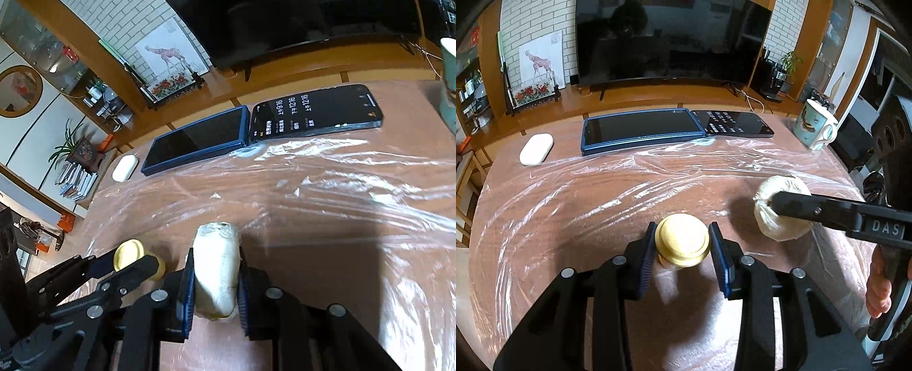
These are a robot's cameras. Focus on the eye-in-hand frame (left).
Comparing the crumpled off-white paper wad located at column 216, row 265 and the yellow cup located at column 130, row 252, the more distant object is the yellow cup.
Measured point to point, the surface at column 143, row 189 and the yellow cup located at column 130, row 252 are 143 mm apart.
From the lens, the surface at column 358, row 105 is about 174 mm away.
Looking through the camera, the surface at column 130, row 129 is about 1523 mm away.
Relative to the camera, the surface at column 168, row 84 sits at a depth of 1262 mm.
